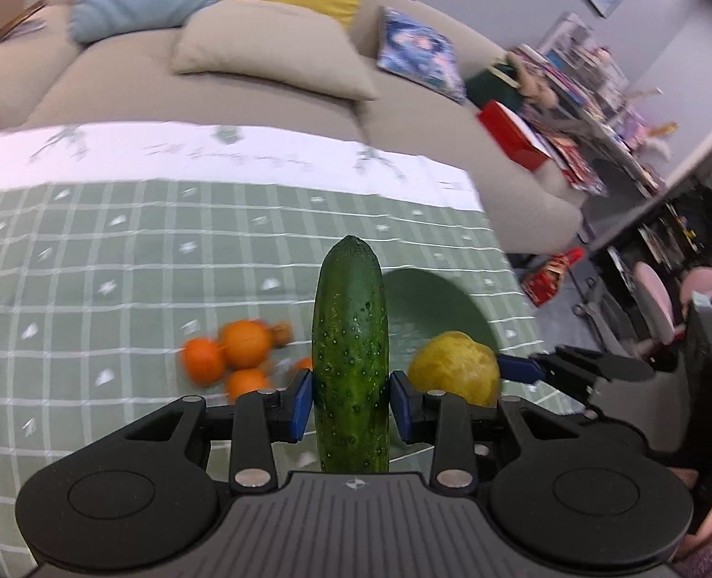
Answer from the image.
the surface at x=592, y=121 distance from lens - 1.060 meters
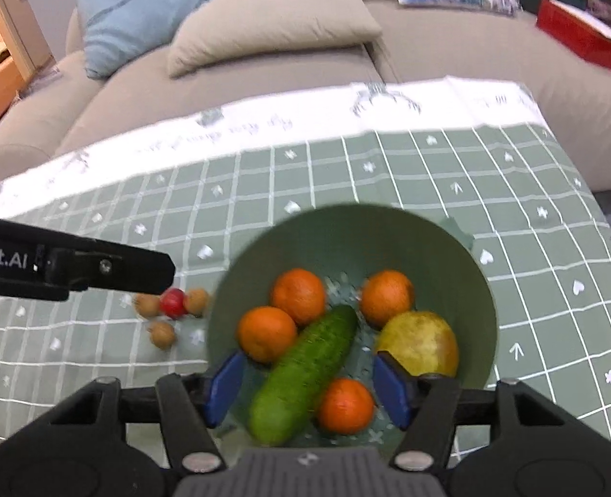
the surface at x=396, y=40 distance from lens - 0.665 meters
